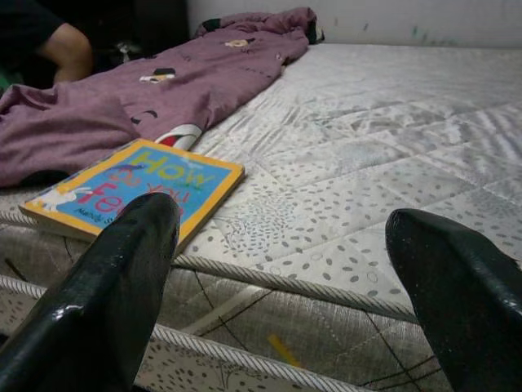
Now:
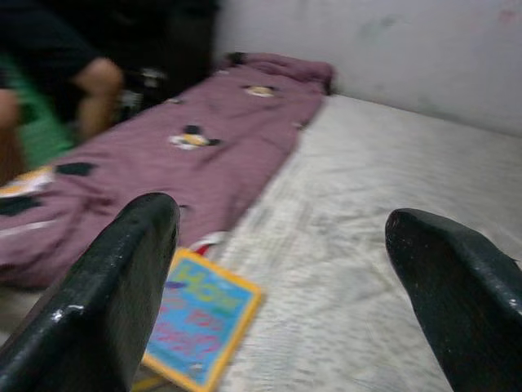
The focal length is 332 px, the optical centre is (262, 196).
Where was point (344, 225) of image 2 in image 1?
[341, 117]
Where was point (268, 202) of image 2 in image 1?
[250, 111]
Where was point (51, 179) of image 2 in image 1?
out of view
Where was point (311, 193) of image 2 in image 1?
[300, 101]
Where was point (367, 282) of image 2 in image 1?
[373, 152]
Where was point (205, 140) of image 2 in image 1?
[176, 76]
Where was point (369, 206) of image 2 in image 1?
[369, 103]
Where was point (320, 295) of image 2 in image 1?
[317, 167]
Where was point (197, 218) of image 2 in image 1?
[163, 118]
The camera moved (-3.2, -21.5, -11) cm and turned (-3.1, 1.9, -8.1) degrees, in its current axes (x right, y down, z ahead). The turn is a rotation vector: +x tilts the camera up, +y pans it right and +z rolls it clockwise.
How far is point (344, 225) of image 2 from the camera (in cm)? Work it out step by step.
Same point in image 1: (341, 117)
Lens distortion: small
Corrected for the turn = (341, 117) rotated by (3.1, -1.9, 8.1) degrees = (342, 110)
Shift in y = 110 - 225 = -115 px
Pixels from centre = 110 - 196 = -86 px
Depth = (focal length · move down - pixels from centre · move ahead) / shift = (332 · (-21.5) - (-86) · (-11)) / (-115) = (-7138 - 946) / (-115) = -8084 / (-115) = 70.3 cm
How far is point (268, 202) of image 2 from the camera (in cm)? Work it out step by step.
Same point in image 1: (250, 111)
Lens distortion: small
Corrected for the turn = (250, 111) rotated by (3.1, -1.9, 8.1) degrees = (252, 90)
Shift in y = 90 - 202 = -112 px
Pixels from centre = 90 - 196 = -106 px
Depth = (focal length · move down - pixels from centre · move ahead) / shift = (332 · (-21.5) - (-106) · (-11)) / (-112) = (-7138 - 1166) / (-112) = -8304 / (-112) = 74.1 cm
